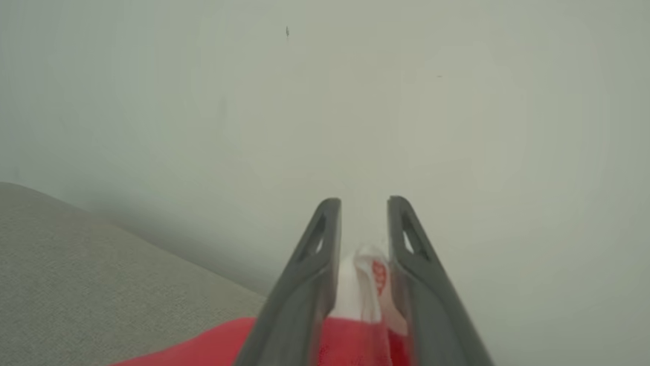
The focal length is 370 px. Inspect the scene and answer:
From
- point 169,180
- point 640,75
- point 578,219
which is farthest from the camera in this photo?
point 169,180

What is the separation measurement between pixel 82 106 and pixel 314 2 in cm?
41.8

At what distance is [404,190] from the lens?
0.397 metres

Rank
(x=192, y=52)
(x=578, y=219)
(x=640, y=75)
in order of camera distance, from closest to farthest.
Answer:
(x=640, y=75) → (x=578, y=219) → (x=192, y=52)

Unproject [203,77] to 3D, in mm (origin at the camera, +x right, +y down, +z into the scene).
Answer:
(-144, -126, 468)

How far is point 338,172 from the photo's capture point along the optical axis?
42.9cm

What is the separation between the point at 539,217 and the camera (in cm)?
33.7

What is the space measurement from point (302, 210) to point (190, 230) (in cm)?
21.8

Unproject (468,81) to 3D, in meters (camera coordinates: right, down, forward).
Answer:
(0.131, -0.094, 0.325)

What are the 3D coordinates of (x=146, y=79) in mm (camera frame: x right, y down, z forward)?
(-229, -133, 512)

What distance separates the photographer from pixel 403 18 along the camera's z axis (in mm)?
333

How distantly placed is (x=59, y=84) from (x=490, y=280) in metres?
0.666

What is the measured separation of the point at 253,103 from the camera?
1.472 feet

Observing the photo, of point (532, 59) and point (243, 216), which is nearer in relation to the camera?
point (532, 59)

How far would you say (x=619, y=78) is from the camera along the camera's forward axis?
0.266 m

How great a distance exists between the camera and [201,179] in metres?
0.539

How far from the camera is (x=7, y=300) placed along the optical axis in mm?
353

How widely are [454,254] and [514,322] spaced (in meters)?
0.111

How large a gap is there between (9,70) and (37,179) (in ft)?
0.656

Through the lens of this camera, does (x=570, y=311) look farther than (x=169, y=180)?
No

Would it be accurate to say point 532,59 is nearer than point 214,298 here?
Yes

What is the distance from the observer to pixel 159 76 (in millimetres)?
499

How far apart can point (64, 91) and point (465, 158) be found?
0.591 meters
